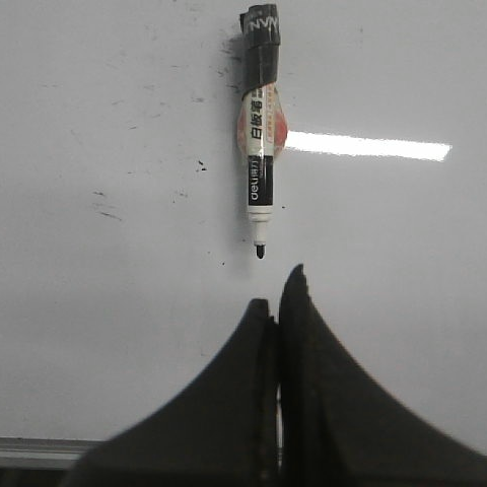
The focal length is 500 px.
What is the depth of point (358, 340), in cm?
31.3
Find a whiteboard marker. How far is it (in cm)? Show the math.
Pixel: (260, 122)
Edge pixels: (244, 131), (274, 131)
Span in pixels = 274 - 244 = 30 px
Actual span: about 1.7 cm
Depth = focal length * actual span / span in pixels = 500 * 1.7 / 30 = 28.3 cm
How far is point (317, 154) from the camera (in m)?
0.301
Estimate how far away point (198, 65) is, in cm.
29.1
